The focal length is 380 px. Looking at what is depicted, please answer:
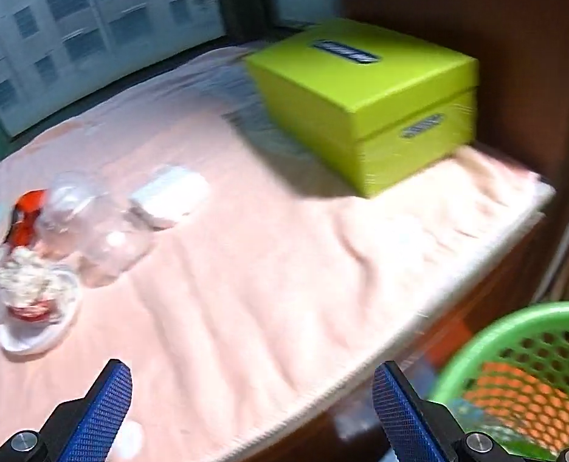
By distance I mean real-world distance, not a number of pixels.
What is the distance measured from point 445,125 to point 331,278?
0.568ft

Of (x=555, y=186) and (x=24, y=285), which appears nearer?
(x=24, y=285)

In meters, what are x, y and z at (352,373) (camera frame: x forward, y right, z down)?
(0.202, 0.041, 0.081)

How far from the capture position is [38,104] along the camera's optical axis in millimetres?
646

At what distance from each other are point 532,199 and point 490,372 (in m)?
0.154

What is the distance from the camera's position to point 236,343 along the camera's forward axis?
228 millimetres

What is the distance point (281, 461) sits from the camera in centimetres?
24.1

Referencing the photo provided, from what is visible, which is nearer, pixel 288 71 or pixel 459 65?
pixel 459 65

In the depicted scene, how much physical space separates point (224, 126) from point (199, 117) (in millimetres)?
62

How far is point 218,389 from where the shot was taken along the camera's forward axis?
8.09 inches

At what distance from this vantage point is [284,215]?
0.311 metres

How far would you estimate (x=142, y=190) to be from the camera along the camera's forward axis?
0.337 meters

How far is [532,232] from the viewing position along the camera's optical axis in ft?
1.044

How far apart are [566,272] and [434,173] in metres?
0.610

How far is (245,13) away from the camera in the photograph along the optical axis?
2.512 ft

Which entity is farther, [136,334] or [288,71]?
[288,71]

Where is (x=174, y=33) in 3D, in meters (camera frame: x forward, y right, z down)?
(0.746, -0.239, -0.459)

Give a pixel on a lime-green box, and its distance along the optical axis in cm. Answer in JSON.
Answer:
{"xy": [371, 99], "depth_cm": 25.4}
